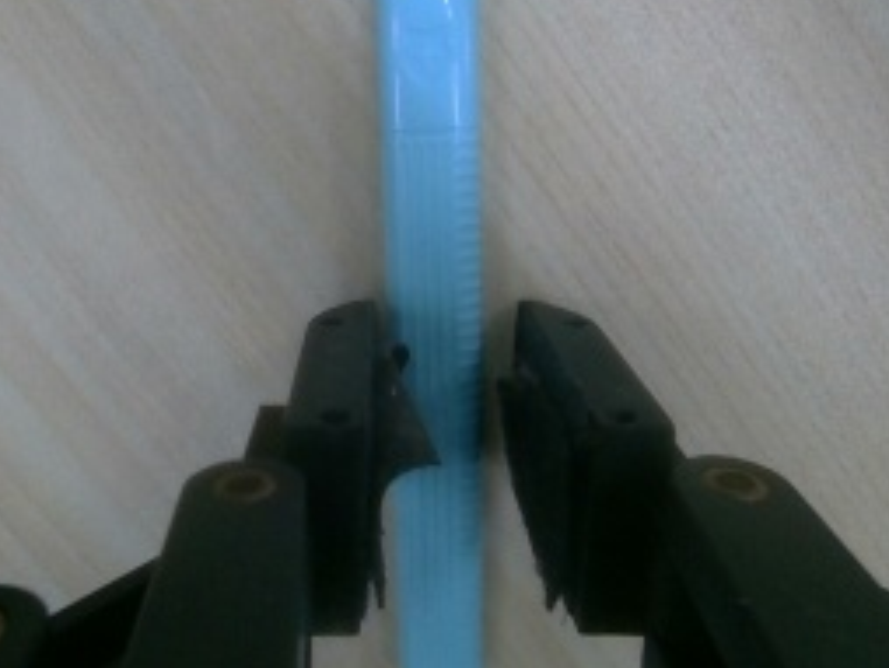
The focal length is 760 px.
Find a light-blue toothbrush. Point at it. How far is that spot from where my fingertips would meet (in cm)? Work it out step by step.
Where the fingertips would meet: at (437, 355), depth ≈ 11.2 cm
Light-blue toothbrush: at (435, 243), depth ≈ 9.7 cm
Forward = object depth − fingertip depth = 9.7 − 11.2 = -1.5 cm
Right of the fingertips ≈ -0.1 cm
Down from the fingertips ≈ -1.5 cm
Total distance = √(forward² + right² + down²) = √((-1.5)² + (-0.1)² + (-1.5)²) = 2.1 cm
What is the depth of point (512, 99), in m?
0.096
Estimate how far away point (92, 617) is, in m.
0.062
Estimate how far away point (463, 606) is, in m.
0.109
